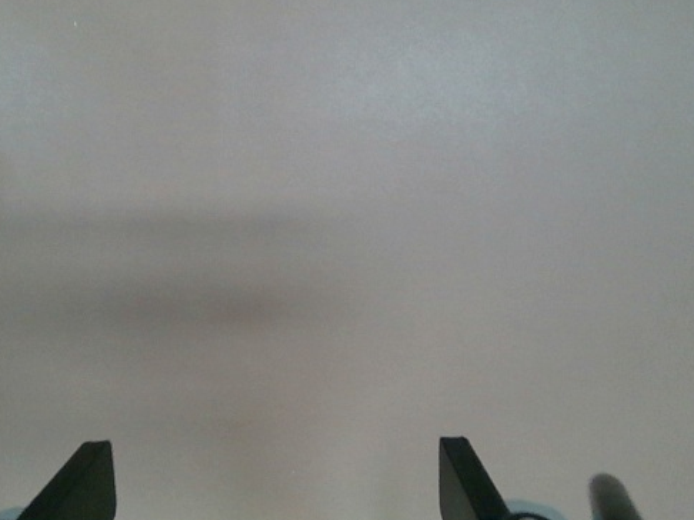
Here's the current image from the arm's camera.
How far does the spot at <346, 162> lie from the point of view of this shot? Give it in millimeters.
I'd estimate 609 mm.
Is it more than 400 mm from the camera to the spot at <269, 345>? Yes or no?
Yes.
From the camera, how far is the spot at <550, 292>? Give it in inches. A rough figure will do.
25 in or so.
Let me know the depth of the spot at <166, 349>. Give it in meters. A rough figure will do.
0.65 m or so.
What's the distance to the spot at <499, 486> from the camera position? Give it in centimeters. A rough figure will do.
That's 70 cm.
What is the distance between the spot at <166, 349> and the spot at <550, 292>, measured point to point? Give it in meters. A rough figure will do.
About 0.45 m, straight-line.
